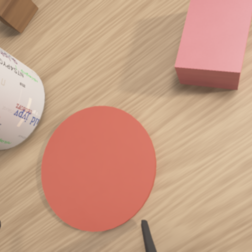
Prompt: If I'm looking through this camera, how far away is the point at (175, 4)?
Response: 19.9 centimetres

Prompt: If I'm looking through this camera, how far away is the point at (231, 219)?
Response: 15.2 centimetres

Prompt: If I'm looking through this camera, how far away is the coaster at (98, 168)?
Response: 18.1 centimetres

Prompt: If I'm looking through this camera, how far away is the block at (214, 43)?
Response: 15.4 centimetres

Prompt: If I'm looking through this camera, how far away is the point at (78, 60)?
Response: 21.5 centimetres

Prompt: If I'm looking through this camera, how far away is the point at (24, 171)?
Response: 20.4 centimetres

